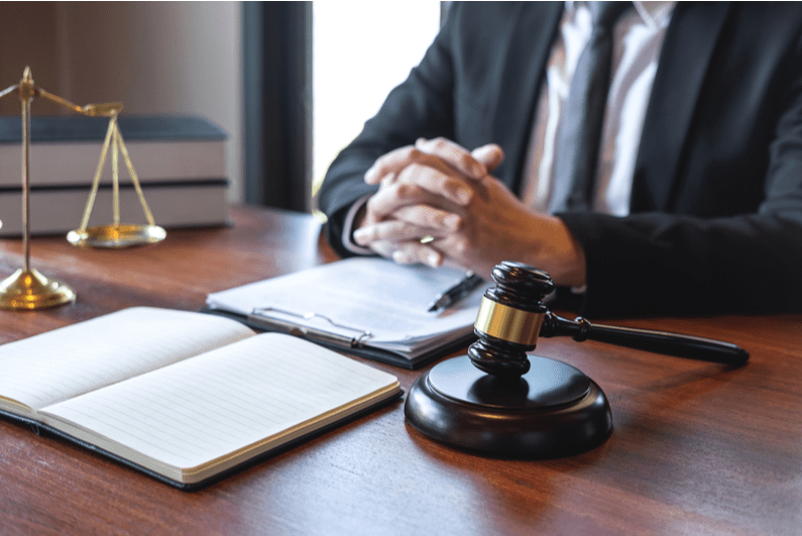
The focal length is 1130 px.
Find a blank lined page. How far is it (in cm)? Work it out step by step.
Pixel: (222, 400)
Endpoints: (43, 412), (391, 376)
Apparent size = sqrt((391 - 43)^2 + (412 - 376)^2) = 350 px
Actual size ≈ 18.0 cm
Depth = focal length * actual size / apparent size = 1130 * 18.0 / 350 = 58.1 cm
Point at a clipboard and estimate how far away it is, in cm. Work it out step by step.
Pixel: (346, 341)
Endpoints: (201, 311), (465, 347)
Apparent size = sqrt((465 - 201)^2 + (347 - 311)^2) = 266 px
Actual size ≈ 16.4 cm
Depth = focal length * actual size / apparent size = 1130 * 16.4 / 266 = 69.7 cm
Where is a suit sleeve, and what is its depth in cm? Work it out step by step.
Pixel: (392, 130)
Endpoints: (326, 231), (461, 9)
Apparent size = sqrt((461 - 326)^2 + (231 - 9)^2) = 260 px
Actual size ≈ 27.7 cm
Depth = focal length * actual size / apparent size = 1130 * 27.7 / 260 = 120.4 cm
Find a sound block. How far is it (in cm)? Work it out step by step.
Pixel: (510, 410)
Endpoints: (406, 402), (611, 416)
Apparent size = sqrt((611 - 406)^2 + (416 - 402)^2) = 205 px
Actual size ≈ 10.3 cm
Depth = focal length * actual size / apparent size = 1130 * 10.3 / 205 = 56.8 cm
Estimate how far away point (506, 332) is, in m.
0.568
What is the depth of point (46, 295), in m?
0.769
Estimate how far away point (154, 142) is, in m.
1.020
